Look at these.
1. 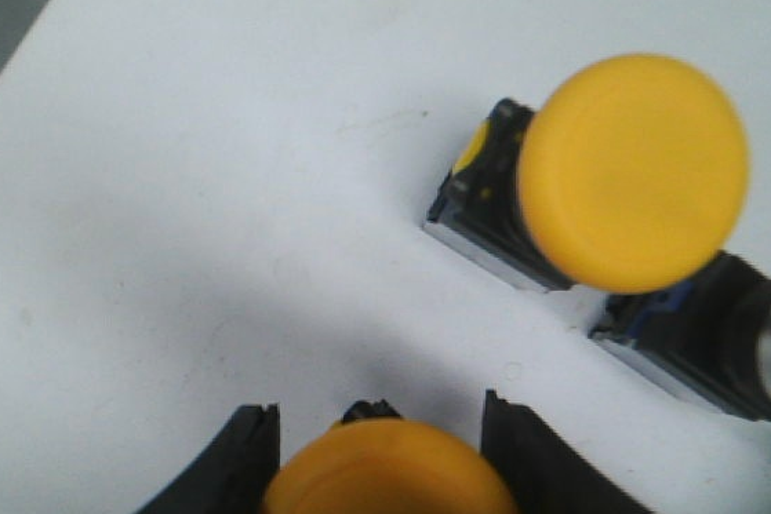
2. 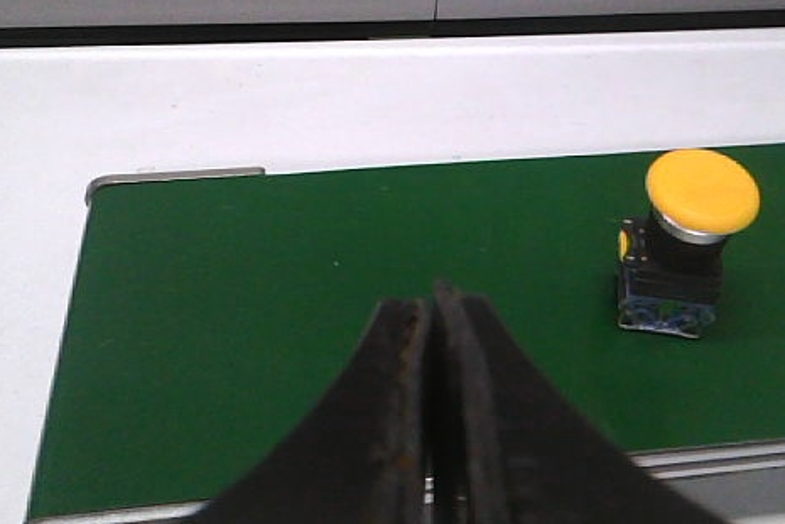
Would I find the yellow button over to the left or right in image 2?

Right.

